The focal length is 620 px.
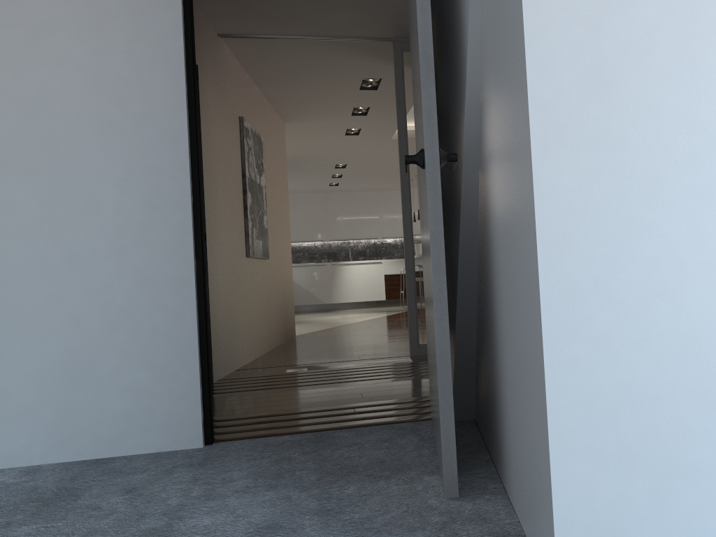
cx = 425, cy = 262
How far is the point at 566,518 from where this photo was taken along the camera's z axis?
112cm

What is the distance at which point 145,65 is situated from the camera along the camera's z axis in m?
2.40

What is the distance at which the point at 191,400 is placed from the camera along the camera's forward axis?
2400mm

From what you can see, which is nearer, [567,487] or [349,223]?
[567,487]

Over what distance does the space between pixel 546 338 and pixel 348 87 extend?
531 centimetres

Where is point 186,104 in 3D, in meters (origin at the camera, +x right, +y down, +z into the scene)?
(-0.95, -0.62, 2.43)

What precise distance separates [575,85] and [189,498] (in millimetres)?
1576

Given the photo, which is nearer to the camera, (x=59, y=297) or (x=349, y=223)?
(x=59, y=297)

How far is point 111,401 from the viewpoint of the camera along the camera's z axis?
7.68ft

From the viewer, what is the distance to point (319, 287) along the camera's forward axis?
1265 centimetres

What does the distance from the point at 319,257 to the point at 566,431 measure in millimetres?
12489

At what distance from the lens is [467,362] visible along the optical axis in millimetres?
2428

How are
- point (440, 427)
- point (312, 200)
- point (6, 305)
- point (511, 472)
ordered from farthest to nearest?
point (312, 200) > point (6, 305) > point (440, 427) > point (511, 472)

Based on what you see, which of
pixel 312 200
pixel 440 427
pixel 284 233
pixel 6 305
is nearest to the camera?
pixel 440 427

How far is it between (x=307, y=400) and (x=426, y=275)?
143 cm

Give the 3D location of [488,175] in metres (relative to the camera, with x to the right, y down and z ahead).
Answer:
(0.18, -0.25, 1.75)

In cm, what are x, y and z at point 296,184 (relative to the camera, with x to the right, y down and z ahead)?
(-248, -149, 1185)

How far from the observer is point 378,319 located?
9.18m

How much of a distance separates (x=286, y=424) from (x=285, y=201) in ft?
15.2

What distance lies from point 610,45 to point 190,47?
6.23ft

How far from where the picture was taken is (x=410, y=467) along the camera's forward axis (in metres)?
2.01

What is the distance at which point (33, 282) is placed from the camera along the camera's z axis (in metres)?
2.30

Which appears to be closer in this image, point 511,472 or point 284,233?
point 511,472
